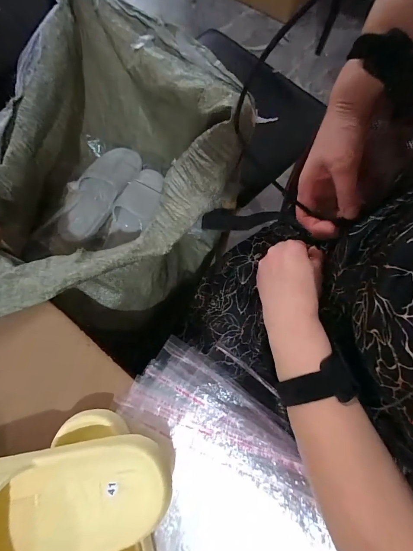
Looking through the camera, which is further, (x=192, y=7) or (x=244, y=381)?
(x=192, y=7)

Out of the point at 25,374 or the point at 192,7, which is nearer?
the point at 25,374

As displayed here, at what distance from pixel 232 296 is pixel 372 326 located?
0.948ft

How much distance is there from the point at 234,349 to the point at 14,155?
507mm

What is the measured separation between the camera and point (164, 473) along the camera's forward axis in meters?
0.288

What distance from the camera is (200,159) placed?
428 millimetres

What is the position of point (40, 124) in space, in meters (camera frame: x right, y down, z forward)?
(-0.305, -0.281, 0.523)

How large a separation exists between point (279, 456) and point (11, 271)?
0.394 metres

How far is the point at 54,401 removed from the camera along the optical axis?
0.359 m

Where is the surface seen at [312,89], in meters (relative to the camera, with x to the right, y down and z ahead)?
(0.549, -0.965, 1.411)

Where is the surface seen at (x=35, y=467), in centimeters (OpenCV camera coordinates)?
(-16.2, 18.2, 29.2)

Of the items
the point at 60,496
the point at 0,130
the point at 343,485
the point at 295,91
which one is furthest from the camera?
the point at 295,91

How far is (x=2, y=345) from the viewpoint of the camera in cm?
38.0

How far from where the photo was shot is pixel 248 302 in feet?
1.495

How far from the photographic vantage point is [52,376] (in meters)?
0.370

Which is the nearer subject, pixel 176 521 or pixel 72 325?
pixel 176 521

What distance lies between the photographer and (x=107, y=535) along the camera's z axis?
0.278 meters

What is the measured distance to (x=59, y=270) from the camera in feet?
1.310

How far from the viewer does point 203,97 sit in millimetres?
409

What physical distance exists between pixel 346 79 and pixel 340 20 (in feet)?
6.267

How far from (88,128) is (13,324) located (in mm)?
541

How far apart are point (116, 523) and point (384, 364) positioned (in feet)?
0.901

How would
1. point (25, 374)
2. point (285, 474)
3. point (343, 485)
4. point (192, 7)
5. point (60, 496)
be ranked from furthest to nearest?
1. point (192, 7)
2. point (25, 374)
3. point (285, 474)
4. point (60, 496)
5. point (343, 485)
